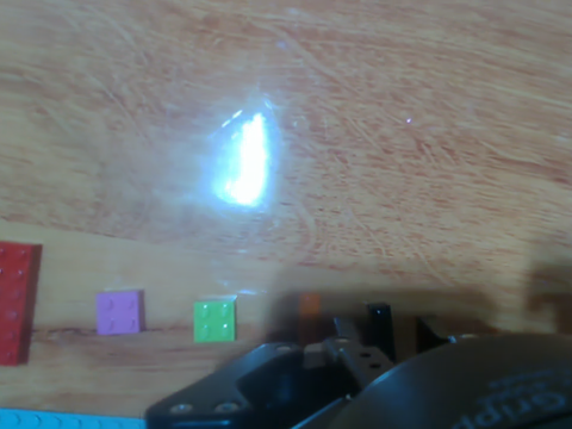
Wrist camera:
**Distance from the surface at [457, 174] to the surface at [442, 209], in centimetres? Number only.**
1.6

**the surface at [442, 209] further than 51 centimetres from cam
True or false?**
False.

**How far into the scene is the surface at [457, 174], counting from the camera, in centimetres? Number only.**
23.2

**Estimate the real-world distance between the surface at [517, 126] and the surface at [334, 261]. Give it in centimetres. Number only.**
9.9

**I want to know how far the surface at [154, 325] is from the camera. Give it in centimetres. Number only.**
22.5

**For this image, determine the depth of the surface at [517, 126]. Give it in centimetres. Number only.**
23.3

